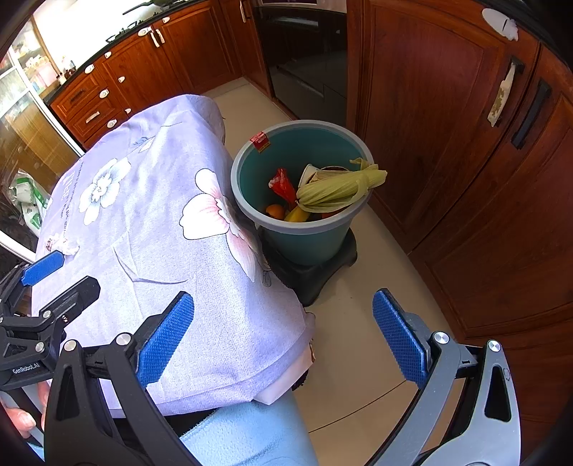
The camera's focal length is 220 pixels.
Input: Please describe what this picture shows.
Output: The picture shows a kitchen seen from above, with black and blue gripper fingers in the foreground, a table covered with a floral cloth, a round container holding corn and other items, and dark wooden cabinets.
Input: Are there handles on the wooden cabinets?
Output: Yes, there are.
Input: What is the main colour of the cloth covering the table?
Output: The cloth is mainly light purple.
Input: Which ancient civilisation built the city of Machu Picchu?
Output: Machu Picchu was built by the Inca civilisation.
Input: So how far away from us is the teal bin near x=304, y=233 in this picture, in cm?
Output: Its depth is about 29.7 centimetres.
